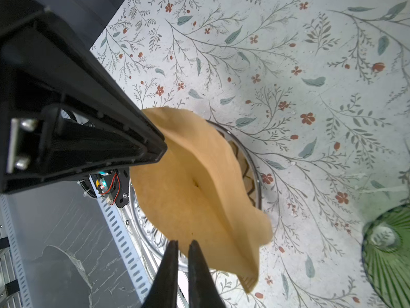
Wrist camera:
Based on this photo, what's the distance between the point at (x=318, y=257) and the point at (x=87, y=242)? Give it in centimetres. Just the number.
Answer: 43.1
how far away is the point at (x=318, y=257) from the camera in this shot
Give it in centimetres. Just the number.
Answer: 25.1
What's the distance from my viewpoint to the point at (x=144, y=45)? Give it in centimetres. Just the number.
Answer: 36.1
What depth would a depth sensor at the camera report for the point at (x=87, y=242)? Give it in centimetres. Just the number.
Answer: 36.8
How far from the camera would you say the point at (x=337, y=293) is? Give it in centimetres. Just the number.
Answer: 24.3
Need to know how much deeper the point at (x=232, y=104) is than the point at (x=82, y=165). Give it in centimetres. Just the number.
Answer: 21.3
